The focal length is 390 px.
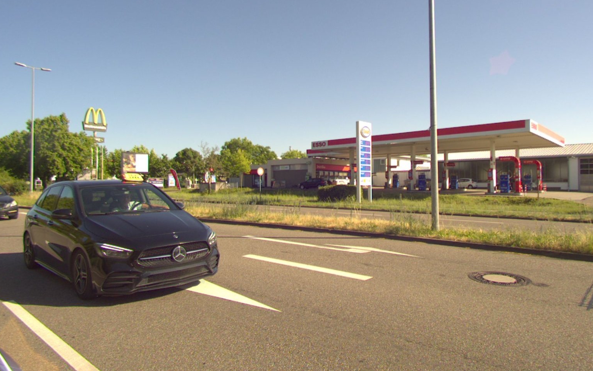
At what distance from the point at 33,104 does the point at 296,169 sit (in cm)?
3336

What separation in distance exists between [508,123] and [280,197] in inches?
830

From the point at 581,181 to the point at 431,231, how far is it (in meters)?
48.9

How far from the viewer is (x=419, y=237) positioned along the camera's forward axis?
905cm

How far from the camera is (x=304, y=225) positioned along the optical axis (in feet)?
38.0

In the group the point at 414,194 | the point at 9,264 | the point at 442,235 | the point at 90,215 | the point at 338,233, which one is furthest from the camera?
the point at 414,194

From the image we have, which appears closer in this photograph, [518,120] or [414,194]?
[518,120]

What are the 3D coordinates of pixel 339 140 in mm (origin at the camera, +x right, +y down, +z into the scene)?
(4840, -4882, 42642)

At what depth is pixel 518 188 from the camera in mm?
33123

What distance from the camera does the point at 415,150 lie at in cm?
4044

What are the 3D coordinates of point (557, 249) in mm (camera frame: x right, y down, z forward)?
(4944, 1181, 7136)

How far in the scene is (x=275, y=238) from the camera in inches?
396

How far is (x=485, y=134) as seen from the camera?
31898mm

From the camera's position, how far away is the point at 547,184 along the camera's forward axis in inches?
1909

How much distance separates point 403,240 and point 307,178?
44500 millimetres

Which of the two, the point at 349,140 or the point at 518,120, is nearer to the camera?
the point at 518,120

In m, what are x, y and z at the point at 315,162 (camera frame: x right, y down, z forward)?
(2.75, -3.15, 54.66)

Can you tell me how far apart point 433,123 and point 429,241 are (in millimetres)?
2796

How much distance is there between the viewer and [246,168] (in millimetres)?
40544

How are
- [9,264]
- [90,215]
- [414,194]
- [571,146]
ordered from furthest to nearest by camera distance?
[571,146]
[414,194]
[9,264]
[90,215]

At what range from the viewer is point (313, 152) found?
54.1 meters

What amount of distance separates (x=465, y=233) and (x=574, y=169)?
48.7 m

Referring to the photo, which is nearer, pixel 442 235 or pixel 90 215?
pixel 90 215
